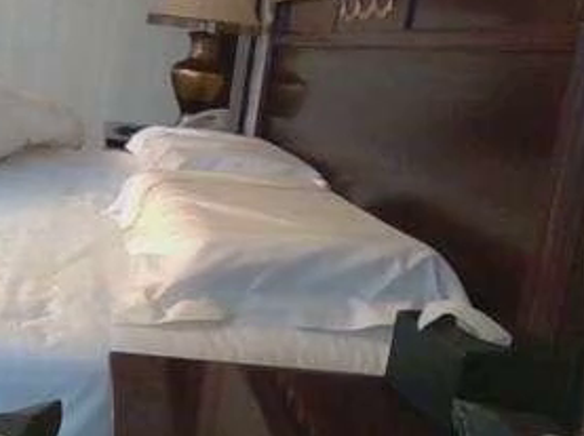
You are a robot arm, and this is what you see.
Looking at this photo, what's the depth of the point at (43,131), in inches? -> 83.6
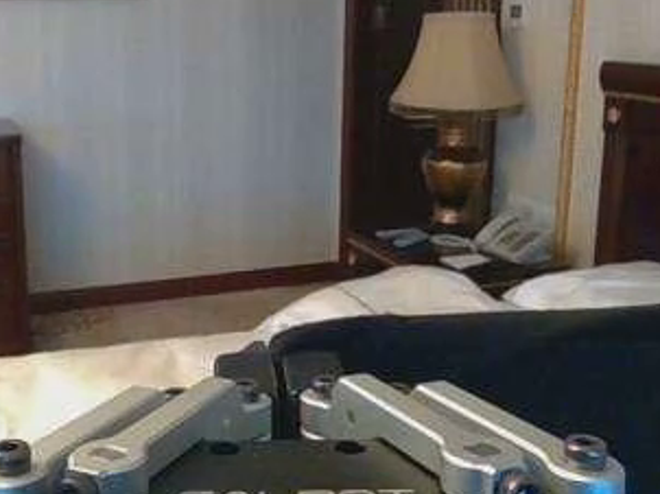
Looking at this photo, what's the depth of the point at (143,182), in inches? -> 149.2
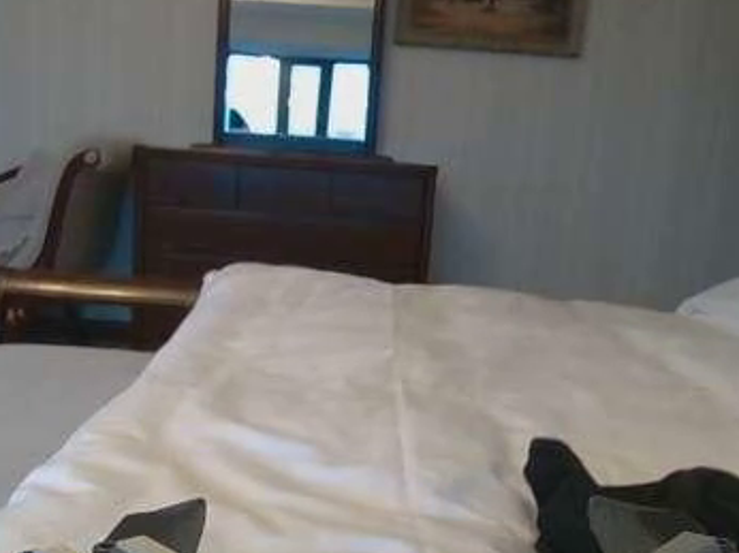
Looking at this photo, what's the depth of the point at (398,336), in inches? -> 45.2
